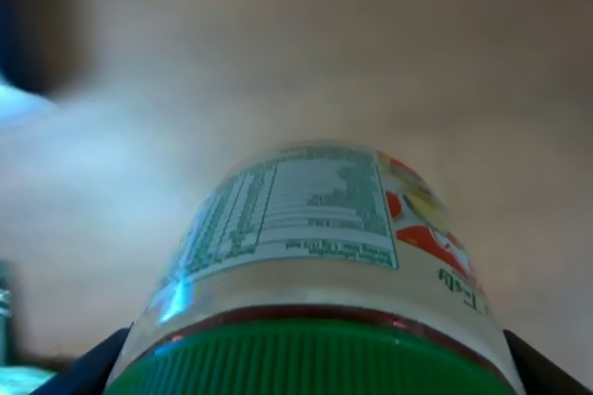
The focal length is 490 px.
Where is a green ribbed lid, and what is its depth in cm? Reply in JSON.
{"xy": [294, 380], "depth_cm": 5.5}
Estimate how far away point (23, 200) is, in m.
0.34
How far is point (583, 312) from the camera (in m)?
0.28
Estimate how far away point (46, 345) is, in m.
0.36
